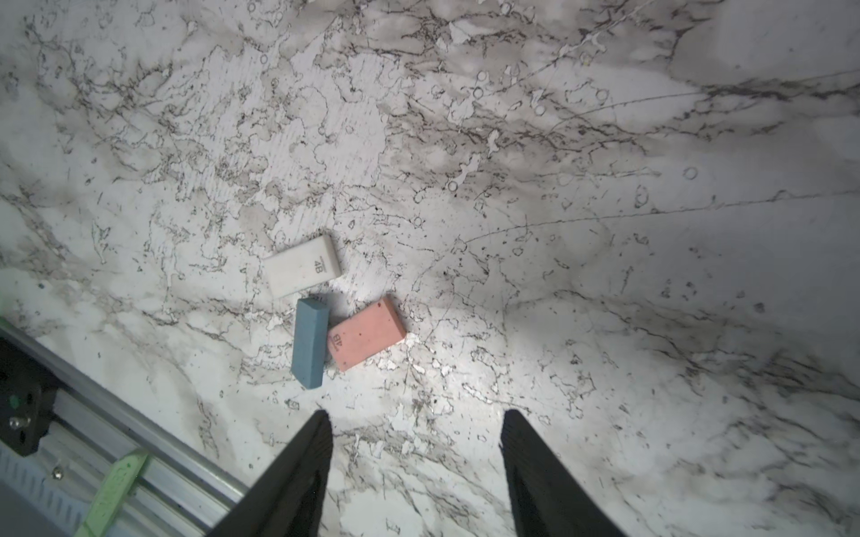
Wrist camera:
As the wrist camera sees it, which direction, right or left, brings the gripper toward contact with the blue eraser near (311, 312)? Answer: left
Were the white eraser near (306, 265) dragged directly away from the gripper, would it drift right or left in this view? Answer: left
